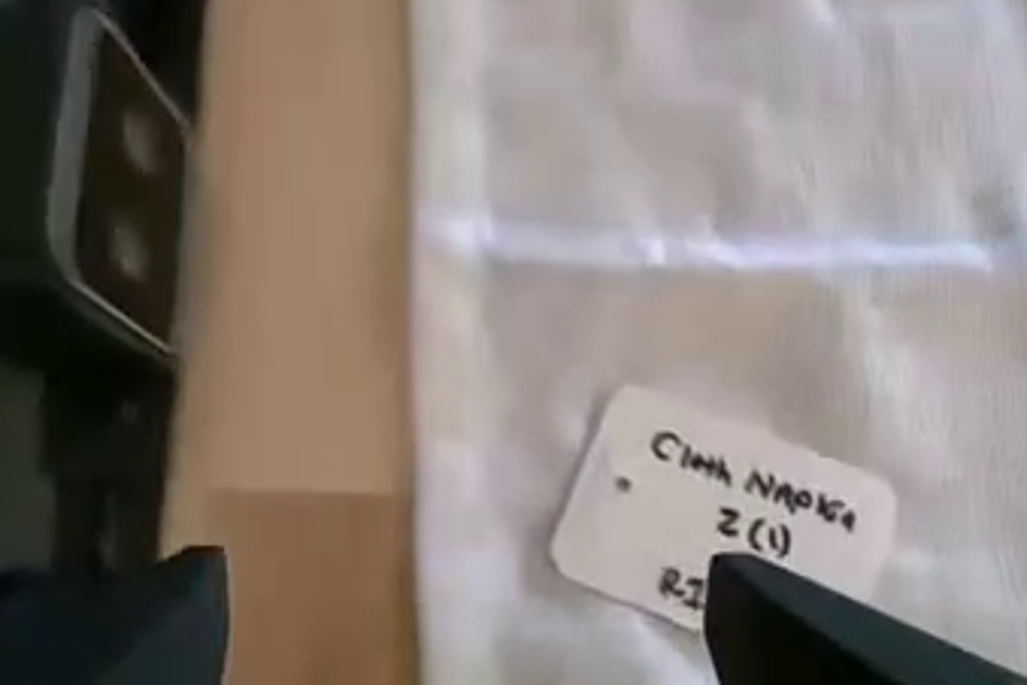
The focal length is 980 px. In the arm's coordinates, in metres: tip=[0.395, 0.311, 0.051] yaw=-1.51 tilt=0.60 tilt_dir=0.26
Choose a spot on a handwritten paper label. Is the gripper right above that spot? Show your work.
Handwritten paper label: pixel (719, 525)
Going straight down, the gripper lands at: (491, 613)
Error right in the image ≈ 0.038 m
Error up in the image ≈ 0.014 m
Image right, in the arm's axes = (cos(yaw), sin(yaw)) = (cos(-1.51), sin(-1.51)) = (0.061, -0.998)
Image up, in the arm's axes = (-sin(yaw), cos(yaw)) = (0.998, 0.061)
Move = error right × image right + error up × image up = 0.038 × (0.061, -0.998) + 0.014 × (0.998, 0.061) = (0.016, -0.037) m
Goal = tip + move = (0.395, 0.311) + (0.016, -0.037) = (0.411, 0.274) m
Length of the move = √(0.016² + (-0.037)²) = 0.040 m
Lined up (within 0.02 m)? 0.040 ≥ 0.02, so no
